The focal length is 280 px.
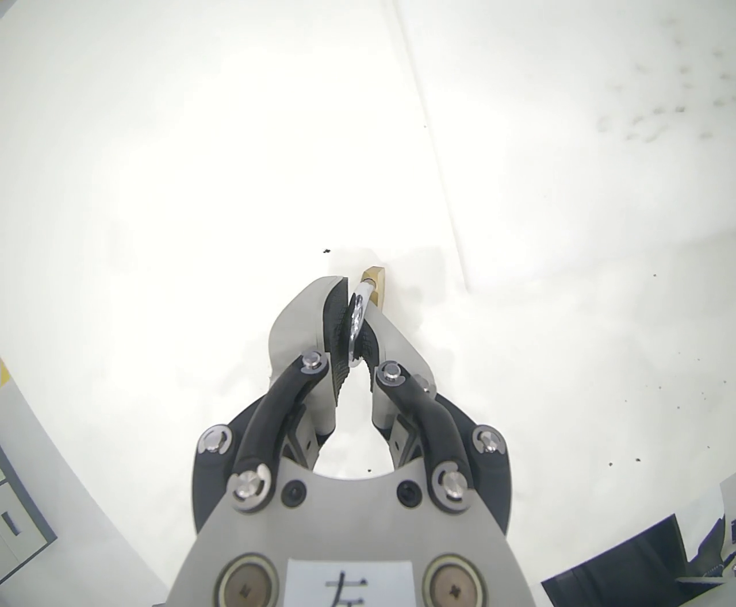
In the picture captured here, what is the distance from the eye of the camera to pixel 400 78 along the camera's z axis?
0.480 ft

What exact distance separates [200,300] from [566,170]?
0.761 feet

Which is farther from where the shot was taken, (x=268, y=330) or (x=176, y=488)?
(x=176, y=488)

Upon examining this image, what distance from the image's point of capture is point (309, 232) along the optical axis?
16.4cm

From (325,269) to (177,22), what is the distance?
0.176 metres

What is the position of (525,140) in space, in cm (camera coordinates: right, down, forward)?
(9.2, -9.0, 14.6)

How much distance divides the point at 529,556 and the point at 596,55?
33.4 centimetres

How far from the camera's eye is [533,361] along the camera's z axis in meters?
0.167

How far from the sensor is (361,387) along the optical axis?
0.585 ft

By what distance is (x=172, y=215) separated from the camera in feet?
0.555

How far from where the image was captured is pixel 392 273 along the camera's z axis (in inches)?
6.48

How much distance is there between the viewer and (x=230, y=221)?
6.56 inches

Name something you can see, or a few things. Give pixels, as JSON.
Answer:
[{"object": "lock", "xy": [377, 285]}]

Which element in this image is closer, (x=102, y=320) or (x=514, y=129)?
(x=514, y=129)

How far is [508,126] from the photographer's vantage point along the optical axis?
0.146 meters

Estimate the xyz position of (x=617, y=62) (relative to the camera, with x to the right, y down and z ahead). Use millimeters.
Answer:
(144, -134, 133)

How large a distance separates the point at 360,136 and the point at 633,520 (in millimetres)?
332

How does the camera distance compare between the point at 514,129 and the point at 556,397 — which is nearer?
the point at 514,129
